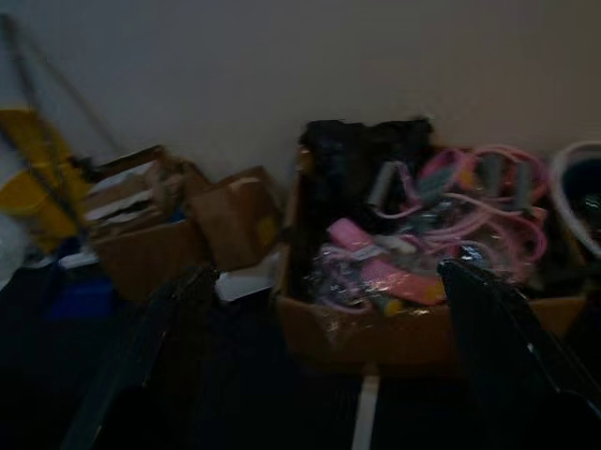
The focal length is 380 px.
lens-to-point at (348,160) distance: 75.1 cm
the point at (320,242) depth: 77.0 cm
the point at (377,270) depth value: 57.5 cm
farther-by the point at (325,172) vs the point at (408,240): 10.6 cm
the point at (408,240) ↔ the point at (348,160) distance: 19.5 cm
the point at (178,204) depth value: 93.3 cm
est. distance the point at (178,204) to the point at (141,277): 22.9 cm
